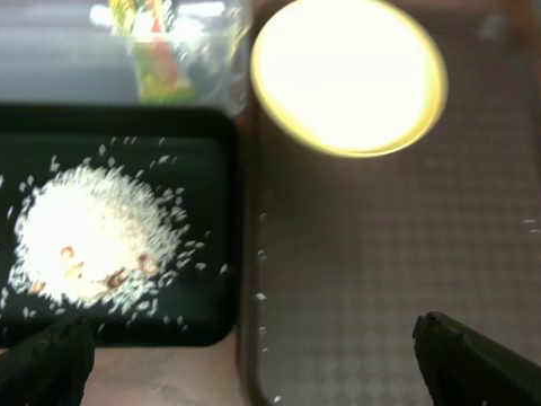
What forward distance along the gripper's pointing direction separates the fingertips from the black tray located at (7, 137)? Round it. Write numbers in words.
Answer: Twenty-four centimetres.
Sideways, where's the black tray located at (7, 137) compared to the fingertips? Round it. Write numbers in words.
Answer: Left: twenty-two centimetres.
